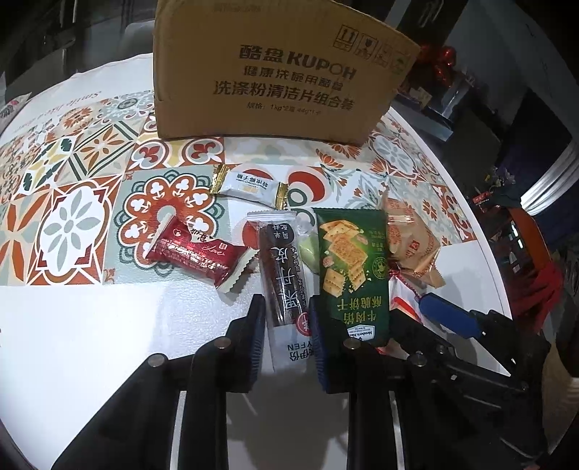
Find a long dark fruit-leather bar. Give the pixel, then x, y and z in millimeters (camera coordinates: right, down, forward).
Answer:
(284, 278), at (-1, 18, 122)

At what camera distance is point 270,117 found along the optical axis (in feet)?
0.606

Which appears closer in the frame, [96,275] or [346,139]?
[96,275]

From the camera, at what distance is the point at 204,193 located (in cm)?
15.6

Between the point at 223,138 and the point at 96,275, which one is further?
the point at 223,138

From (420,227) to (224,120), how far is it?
18.7cm

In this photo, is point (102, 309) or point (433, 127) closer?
point (102, 309)

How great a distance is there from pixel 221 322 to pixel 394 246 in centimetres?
11.7

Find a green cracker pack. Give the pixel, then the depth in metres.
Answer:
(349, 267), 0.123 metres

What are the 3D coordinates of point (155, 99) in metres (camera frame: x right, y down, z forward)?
(-0.108, -0.120, 0.130)

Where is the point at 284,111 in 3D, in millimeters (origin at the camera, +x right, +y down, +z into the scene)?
(-2, -126, 182)

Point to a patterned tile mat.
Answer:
(79, 180)

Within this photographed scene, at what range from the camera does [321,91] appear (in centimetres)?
16.5

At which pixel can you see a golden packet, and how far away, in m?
[413, 245], 0.136 m

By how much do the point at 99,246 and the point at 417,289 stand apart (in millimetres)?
247

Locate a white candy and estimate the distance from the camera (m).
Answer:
[250,186], 0.157 m

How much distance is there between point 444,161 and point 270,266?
1656 millimetres

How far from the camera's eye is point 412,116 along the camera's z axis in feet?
6.171

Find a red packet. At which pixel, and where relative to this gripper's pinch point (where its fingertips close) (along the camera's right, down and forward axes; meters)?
[197,255], offset (-0.049, -0.030, -0.016)

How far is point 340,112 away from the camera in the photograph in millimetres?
194

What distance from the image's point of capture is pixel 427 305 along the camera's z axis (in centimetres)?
14.5

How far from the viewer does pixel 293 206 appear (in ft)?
0.563

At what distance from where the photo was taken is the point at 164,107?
14.0 cm
